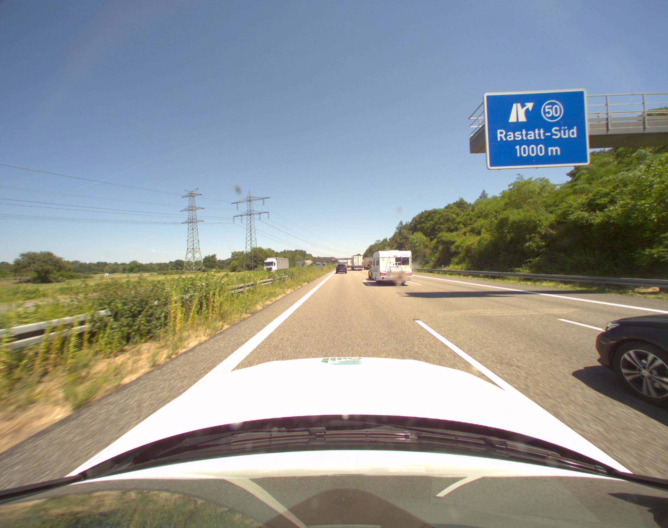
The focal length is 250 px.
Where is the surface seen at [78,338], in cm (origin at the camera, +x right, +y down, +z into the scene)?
(-398, 115, 383)

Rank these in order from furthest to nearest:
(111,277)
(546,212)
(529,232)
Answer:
(546,212) → (529,232) → (111,277)

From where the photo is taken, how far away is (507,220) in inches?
1023

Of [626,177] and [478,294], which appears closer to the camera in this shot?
[478,294]

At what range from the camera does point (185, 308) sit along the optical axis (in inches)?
256

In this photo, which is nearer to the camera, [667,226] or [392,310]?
[392,310]

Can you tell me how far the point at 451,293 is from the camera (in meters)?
12.7

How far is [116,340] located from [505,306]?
1055 cm

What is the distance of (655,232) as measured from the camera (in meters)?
13.2

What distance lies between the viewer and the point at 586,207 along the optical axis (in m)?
17.6

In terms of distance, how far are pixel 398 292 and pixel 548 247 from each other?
16848mm

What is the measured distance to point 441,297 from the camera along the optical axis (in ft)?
36.1

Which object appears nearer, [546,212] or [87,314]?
[87,314]

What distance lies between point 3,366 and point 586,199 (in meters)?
26.3

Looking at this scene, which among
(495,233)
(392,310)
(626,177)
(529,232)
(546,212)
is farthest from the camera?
(495,233)

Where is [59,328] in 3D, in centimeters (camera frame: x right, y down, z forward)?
(-434, 101, 388)

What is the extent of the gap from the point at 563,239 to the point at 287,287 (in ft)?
72.4

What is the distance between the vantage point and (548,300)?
988cm

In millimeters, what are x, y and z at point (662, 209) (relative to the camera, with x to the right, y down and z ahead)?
(16746, -2699, 12902)

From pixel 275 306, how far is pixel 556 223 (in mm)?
24575

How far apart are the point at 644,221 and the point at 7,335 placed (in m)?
22.6

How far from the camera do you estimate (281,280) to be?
55.6 ft

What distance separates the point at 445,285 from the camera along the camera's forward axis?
17.1m
